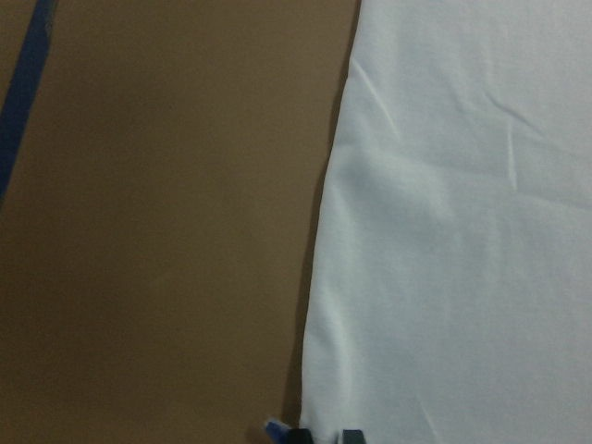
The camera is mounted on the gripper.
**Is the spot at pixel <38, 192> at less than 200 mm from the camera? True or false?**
True

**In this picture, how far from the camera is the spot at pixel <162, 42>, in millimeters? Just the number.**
179

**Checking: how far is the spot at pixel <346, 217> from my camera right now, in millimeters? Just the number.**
179

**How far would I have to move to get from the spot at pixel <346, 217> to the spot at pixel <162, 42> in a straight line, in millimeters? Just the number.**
106

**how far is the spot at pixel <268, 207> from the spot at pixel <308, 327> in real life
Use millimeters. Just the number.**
51

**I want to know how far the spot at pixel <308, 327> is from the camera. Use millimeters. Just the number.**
170

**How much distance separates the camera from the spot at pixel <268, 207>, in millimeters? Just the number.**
175

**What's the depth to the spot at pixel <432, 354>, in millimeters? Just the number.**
176

